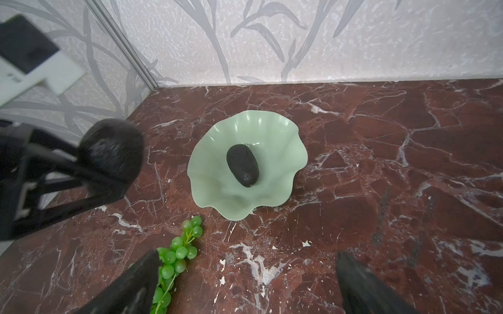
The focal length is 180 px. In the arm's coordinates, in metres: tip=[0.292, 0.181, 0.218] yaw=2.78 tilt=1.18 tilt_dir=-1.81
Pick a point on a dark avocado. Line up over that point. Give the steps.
Dark avocado: pixel (243, 166)
Where the gripper would land: (287, 292)
Offset right in the image ≈ -0.045 m
Offset up in the image ≈ 0.179 m
Image right, in the arm's axes = (cos(yaw), sin(yaw)) = (cos(2.78), sin(2.78)) = (-0.935, 0.354)
Image up, in the arm's axes = (-sin(yaw), cos(yaw)) = (-0.354, -0.935)
Move = offset right × image right + offset up × image up = -0.045 × (-0.935, 0.354) + 0.179 × (-0.354, -0.935) = (-0.021, -0.183) m
Goal = tip + move = (0.292, 0.181) + (-0.021, -0.183) = (0.271, -0.002) m
Distance to move = √((-0.021)² + (-0.183)²) = 0.184 m
Lined up to begin with (within 0.02 m)? 0.184 ≥ 0.02, so no
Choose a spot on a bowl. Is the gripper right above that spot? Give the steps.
Bowl: pixel (262, 130)
Where the gripper would land: (287, 292)
Offset right in the image ≈ -0.005 m
Offset up in the image ≈ 0.272 m
Image right, in the arm's axes = (cos(yaw), sin(yaw)) = (cos(2.78), sin(2.78)) = (-0.935, 0.354)
Image up, in the arm's axes = (-sin(yaw), cos(yaw)) = (-0.354, -0.935)
Move = offset right × image right + offset up × image up = -0.005 × (-0.935, 0.354) + 0.272 × (-0.354, -0.935) = (-0.092, -0.256) m
Goal = tip + move = (0.292, 0.181) + (-0.092, -0.256) = (0.200, -0.075) m
Distance to move = √((-0.092)² + (-0.256)²) = 0.272 m
Lined up (within 0.02 m)? 0.272 ≥ 0.02, so no
